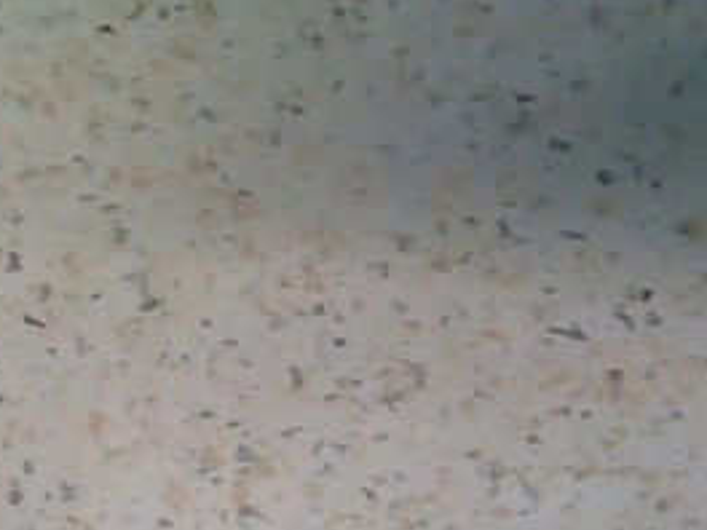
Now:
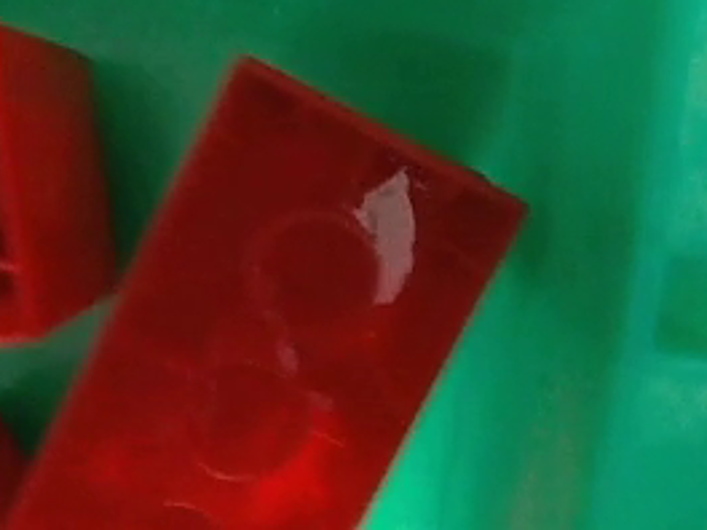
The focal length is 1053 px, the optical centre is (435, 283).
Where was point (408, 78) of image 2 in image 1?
out of view
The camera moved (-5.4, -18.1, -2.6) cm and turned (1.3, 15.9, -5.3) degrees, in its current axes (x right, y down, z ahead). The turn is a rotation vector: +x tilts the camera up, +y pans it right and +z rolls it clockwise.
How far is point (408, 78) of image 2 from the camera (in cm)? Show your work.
Match in image 1: out of view, so can't triangulate
Depth ≈ 14.2 cm
